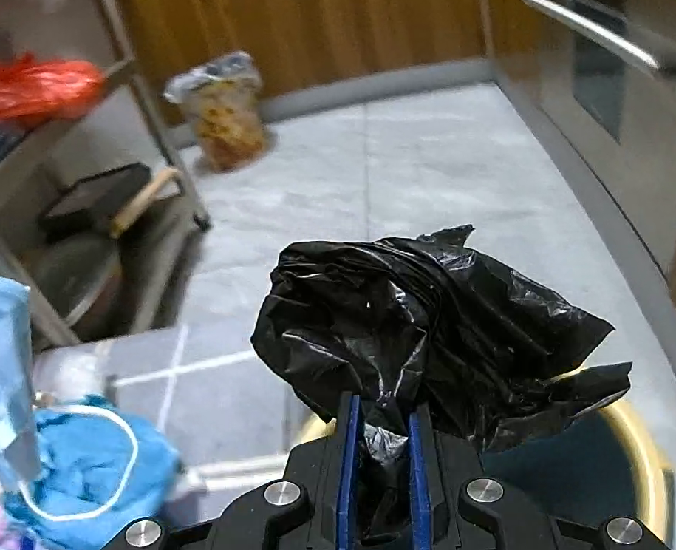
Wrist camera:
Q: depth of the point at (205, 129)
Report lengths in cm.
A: 122.7 centimeters
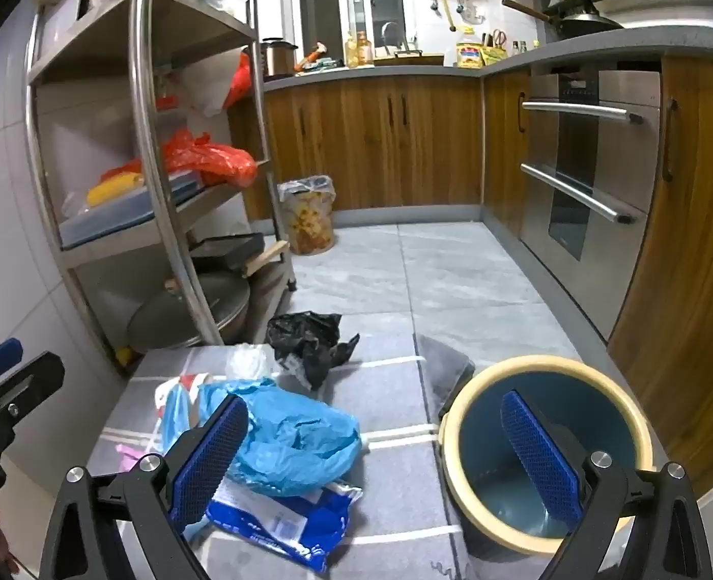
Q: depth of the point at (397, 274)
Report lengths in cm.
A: 113.4 centimeters
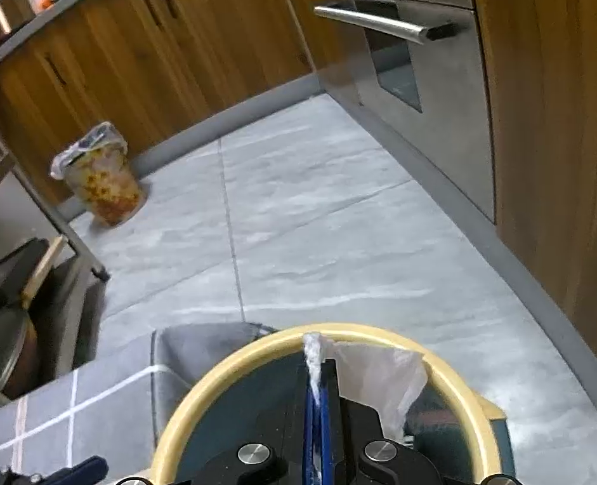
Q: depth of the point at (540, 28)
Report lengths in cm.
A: 25.2 centimeters
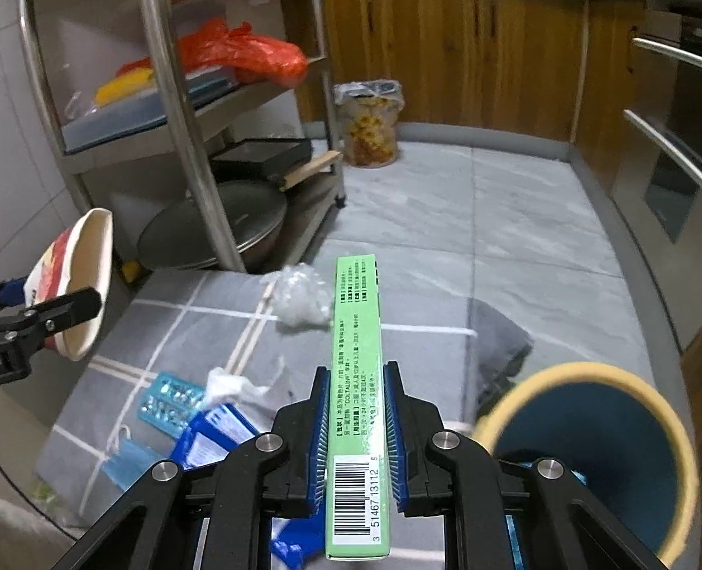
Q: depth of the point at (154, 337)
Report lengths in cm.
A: 42.4 centimeters
